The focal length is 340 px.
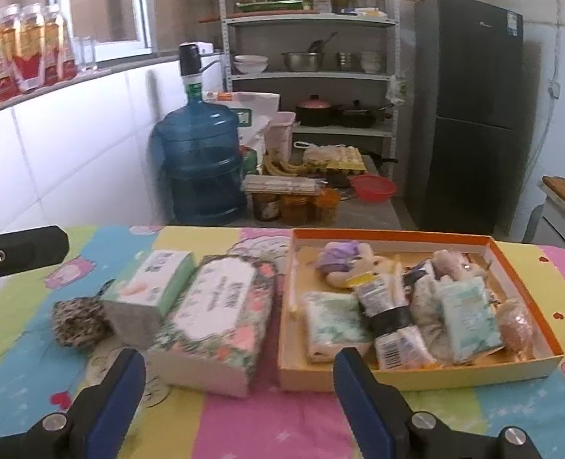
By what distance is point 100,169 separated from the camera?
0.730 metres

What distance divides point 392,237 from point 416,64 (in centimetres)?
199.4

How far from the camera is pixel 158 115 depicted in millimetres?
1045

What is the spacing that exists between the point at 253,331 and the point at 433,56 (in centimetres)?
193.3

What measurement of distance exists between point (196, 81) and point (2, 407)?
98.4 centimetres

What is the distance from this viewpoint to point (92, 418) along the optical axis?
0.218ft

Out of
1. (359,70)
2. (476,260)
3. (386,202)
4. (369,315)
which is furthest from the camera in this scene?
(359,70)

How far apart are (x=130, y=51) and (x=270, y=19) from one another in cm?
101.8

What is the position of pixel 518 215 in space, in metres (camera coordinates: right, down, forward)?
(1.612, -0.133, 1.905)

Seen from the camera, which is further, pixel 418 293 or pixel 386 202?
pixel 386 202

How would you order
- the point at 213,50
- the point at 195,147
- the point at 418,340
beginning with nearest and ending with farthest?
the point at 418,340, the point at 195,147, the point at 213,50

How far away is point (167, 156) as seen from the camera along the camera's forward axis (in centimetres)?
103.6

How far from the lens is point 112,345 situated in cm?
31.6

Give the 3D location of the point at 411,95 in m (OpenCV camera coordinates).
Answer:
(0.887, -0.915, 2.063)

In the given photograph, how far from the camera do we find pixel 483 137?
171.9cm

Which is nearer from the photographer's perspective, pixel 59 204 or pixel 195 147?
pixel 59 204

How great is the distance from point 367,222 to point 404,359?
0.893m

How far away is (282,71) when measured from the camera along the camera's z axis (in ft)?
6.552

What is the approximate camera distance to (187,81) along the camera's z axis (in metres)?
0.959

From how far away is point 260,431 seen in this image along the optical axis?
0.789 ft

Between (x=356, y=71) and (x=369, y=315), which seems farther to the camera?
(x=356, y=71)

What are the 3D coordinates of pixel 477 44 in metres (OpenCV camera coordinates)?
(1.093, -1.029, 1.437)

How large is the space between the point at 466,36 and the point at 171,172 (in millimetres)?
1672
